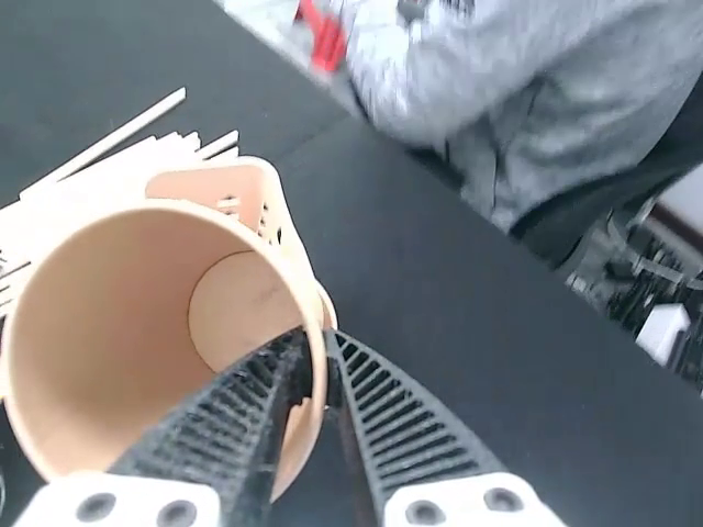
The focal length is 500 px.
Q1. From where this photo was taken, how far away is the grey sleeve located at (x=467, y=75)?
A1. ~0.462 m

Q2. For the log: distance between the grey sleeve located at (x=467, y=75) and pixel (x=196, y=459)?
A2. ~0.447 m

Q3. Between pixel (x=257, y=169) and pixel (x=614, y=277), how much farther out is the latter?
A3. ~0.992 m

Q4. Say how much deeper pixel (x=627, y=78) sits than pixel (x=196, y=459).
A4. ~0.347 m

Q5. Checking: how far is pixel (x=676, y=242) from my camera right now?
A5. ~1.371 m

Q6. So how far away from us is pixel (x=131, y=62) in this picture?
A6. ~0.502 m

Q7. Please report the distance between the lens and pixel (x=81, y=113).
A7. ~0.460 m

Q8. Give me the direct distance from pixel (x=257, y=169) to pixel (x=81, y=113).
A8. ~0.268 m

